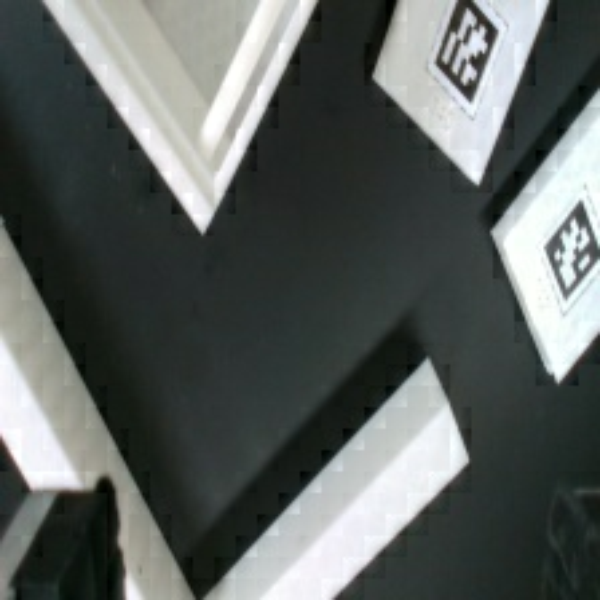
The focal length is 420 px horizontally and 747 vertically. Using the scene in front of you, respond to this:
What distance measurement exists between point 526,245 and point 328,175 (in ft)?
0.31

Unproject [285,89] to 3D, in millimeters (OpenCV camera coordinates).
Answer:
(-9, -53, 195)

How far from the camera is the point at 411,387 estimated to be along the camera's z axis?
21.2cm

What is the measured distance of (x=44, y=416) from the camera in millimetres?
190

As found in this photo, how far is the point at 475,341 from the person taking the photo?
21.8 cm

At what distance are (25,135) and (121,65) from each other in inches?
3.58

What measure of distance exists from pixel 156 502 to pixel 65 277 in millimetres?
80

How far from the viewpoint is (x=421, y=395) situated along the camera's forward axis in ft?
0.67

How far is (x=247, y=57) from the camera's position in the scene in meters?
0.14

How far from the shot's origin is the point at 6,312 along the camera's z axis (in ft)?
0.62

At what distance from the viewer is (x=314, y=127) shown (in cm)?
19.8

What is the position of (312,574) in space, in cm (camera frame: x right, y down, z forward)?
(0.4, 7.6, 20.4)

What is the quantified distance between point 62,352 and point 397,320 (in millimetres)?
167

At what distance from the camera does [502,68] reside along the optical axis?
18.4 centimetres

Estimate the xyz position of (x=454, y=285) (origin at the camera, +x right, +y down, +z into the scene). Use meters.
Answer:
(0.075, -0.003, 0.213)

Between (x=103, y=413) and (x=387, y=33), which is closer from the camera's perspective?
(x=387, y=33)

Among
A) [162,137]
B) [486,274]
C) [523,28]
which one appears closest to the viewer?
[162,137]

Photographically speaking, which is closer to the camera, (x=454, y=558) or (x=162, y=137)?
(x=162, y=137)

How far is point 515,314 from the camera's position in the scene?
0.22 meters

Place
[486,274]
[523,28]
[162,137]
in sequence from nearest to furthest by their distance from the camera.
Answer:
[162,137], [523,28], [486,274]

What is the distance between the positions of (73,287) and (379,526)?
16.1 cm
